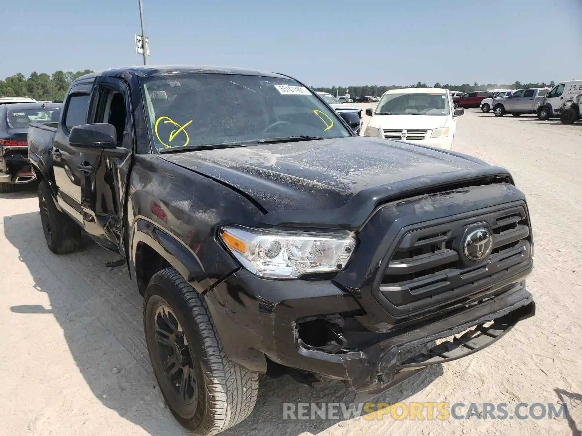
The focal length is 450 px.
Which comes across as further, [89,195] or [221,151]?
[89,195]

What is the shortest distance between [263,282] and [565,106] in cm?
2462

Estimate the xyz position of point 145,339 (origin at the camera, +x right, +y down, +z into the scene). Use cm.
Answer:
(-107, 89, 328)

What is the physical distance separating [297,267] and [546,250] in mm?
4003

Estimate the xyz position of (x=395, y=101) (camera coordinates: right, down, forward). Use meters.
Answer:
(2.53, -2.83, 10.84)

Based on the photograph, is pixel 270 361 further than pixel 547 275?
No

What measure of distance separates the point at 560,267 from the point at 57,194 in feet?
16.7

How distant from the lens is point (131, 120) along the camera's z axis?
296cm

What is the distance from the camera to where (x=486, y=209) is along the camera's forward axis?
214 centimetres

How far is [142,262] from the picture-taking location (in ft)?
9.04

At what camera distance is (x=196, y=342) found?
6.89 ft

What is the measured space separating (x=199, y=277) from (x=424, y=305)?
1.01m

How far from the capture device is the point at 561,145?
13531 millimetres

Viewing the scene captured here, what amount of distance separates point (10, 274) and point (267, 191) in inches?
157

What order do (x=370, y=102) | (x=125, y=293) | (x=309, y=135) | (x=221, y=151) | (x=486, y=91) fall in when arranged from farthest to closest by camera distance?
1. (x=370, y=102)
2. (x=486, y=91)
3. (x=125, y=293)
4. (x=309, y=135)
5. (x=221, y=151)

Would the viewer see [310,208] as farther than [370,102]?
No

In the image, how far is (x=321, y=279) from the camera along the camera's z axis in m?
1.86

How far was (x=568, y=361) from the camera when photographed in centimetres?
294

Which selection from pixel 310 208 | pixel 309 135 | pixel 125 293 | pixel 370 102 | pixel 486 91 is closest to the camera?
pixel 310 208

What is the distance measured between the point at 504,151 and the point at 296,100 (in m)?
10.4

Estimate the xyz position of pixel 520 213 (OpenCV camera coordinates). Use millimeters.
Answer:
(1200, -22, 2336)

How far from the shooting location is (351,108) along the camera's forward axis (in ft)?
59.2

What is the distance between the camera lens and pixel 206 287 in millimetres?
2012
